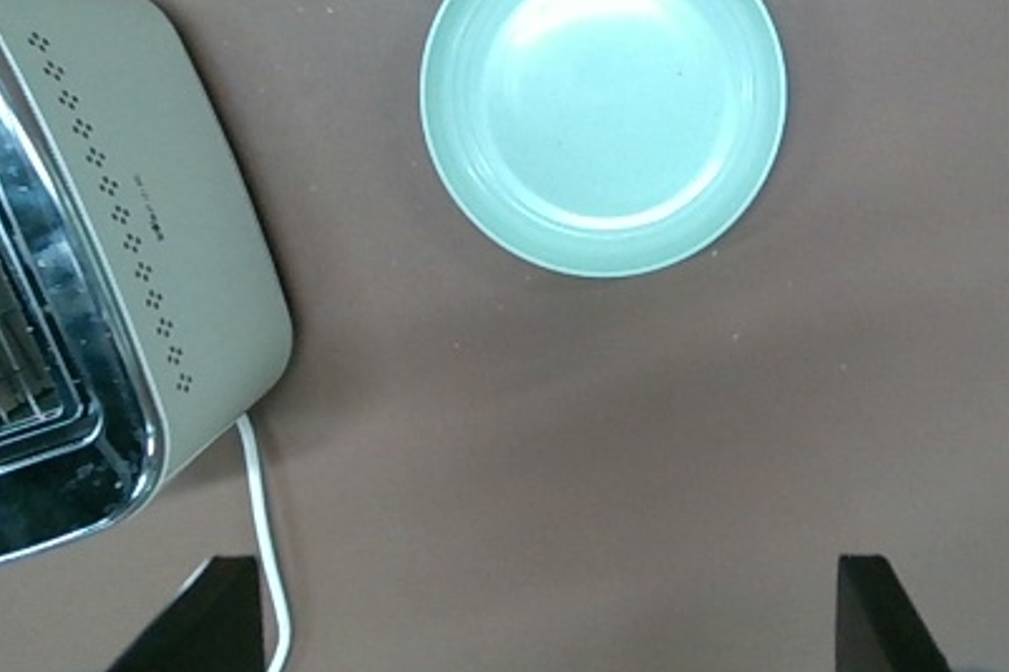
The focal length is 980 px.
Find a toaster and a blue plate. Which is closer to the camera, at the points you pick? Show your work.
Toaster: at (16, 132), depth ≈ 38.0 cm
Blue plate: at (602, 69), depth ≈ 54.3 cm
Depths: 38.0 < 54.3
Closer to the camera: toaster
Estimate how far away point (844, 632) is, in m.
0.144
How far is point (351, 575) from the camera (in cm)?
60.6
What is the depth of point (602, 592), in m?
0.604
